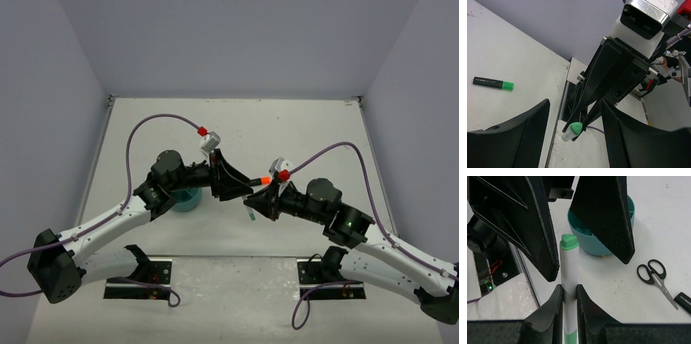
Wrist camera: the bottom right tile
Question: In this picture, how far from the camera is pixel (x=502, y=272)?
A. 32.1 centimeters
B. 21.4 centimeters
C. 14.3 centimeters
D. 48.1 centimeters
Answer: D. 48.1 centimeters

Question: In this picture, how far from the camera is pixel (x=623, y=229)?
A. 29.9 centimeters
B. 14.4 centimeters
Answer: B. 14.4 centimeters

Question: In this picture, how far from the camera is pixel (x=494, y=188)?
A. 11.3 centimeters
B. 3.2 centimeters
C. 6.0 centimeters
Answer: A. 11.3 centimeters

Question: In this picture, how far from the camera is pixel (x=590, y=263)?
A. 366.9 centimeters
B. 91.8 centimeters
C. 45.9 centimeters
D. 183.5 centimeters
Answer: C. 45.9 centimeters

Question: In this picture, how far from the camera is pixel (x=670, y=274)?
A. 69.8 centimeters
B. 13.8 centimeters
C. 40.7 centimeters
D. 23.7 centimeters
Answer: C. 40.7 centimeters

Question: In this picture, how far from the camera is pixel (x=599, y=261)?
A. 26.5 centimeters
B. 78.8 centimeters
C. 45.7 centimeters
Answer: C. 45.7 centimeters

